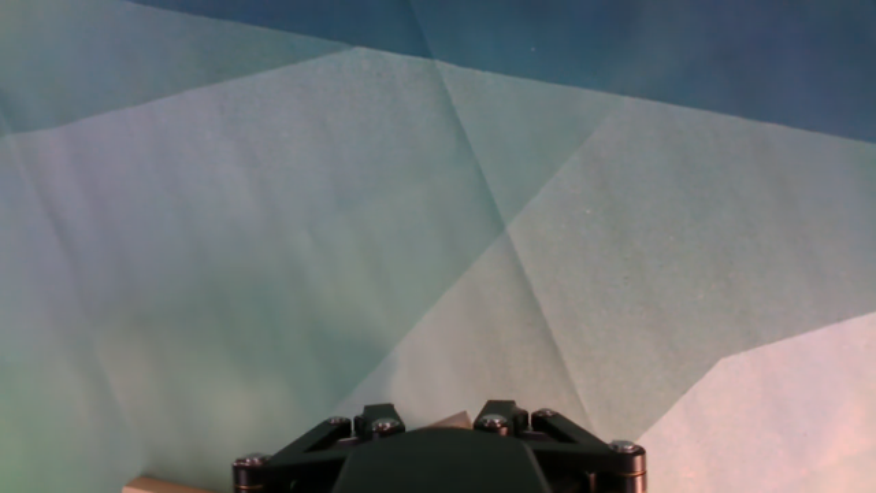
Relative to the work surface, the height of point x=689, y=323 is 0.0 cm.
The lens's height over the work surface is 30.9 cm.
